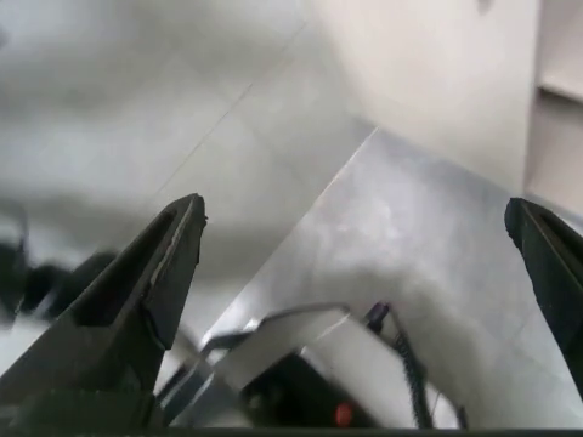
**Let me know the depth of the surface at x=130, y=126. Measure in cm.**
62.0 cm

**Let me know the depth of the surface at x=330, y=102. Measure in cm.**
82.8 cm

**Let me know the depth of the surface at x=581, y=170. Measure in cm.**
64.6 cm

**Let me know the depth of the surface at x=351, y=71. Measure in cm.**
67.6 cm

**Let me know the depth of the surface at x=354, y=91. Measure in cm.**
75.1 cm

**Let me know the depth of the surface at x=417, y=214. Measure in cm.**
91.5 cm

